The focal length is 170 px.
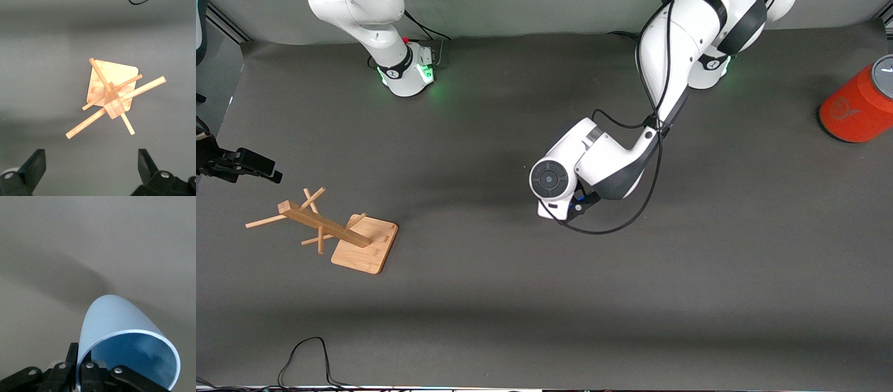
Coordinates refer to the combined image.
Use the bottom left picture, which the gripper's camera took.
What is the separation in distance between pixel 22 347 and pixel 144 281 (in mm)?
301

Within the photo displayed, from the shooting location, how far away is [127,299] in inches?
10.75

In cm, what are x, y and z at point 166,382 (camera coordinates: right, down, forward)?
(5.6, 7.3, 14.3)

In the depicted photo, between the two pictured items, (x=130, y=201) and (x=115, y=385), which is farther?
(x=130, y=201)

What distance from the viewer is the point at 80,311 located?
0.303 m

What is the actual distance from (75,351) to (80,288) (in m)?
0.152

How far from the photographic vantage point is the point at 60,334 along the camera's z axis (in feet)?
1.107

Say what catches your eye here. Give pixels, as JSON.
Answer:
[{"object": "cup", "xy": [119, 334]}]

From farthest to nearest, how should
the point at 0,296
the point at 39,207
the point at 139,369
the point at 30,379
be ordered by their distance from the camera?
1. the point at 0,296
2. the point at 39,207
3. the point at 139,369
4. the point at 30,379

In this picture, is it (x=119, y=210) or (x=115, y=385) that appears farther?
(x=119, y=210)

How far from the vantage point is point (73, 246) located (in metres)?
0.256

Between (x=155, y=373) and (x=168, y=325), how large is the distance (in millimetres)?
136

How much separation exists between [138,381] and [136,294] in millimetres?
177

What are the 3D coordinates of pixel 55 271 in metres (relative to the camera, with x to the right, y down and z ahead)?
(-0.070, -0.036, 0.281)

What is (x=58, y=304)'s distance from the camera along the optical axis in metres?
0.308

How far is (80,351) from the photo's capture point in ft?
0.438

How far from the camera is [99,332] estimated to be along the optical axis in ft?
0.427

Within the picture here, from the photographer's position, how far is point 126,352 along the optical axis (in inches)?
7.63
